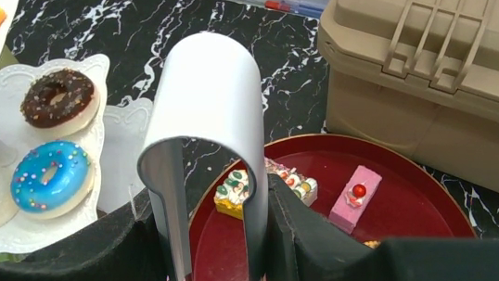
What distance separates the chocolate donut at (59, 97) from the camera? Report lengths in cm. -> 36.1
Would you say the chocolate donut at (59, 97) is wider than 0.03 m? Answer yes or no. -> Yes
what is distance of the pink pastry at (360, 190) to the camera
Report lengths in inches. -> 16.2
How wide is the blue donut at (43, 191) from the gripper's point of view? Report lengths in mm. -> 64
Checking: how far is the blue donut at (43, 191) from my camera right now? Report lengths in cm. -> 31.4
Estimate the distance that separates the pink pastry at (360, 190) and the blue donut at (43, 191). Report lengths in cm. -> 29.5
